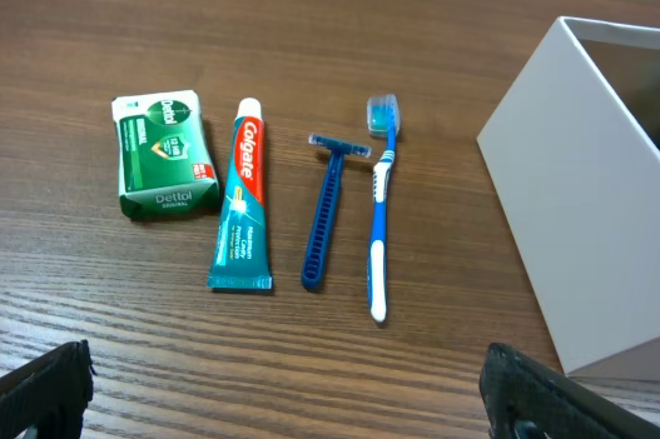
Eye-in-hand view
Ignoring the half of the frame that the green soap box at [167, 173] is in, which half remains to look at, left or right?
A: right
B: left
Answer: A
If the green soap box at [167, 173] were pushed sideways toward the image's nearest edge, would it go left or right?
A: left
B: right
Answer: A
